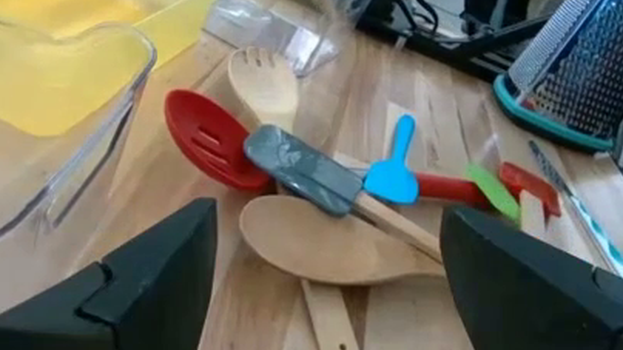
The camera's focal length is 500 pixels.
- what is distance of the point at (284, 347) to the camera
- approximately 26.6 centimetres
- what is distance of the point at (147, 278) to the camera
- approximately 7.1 centimetres
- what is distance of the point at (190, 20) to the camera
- approximately 45.0 centimetres
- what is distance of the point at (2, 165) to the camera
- approximately 28.7 centimetres
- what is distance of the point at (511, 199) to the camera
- approximately 43.8 centimetres
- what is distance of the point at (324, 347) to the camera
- approximately 27.2 centimetres
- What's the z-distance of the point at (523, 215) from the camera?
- approximately 42.2 centimetres
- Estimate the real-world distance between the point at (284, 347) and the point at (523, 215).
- approximately 25.1 centimetres
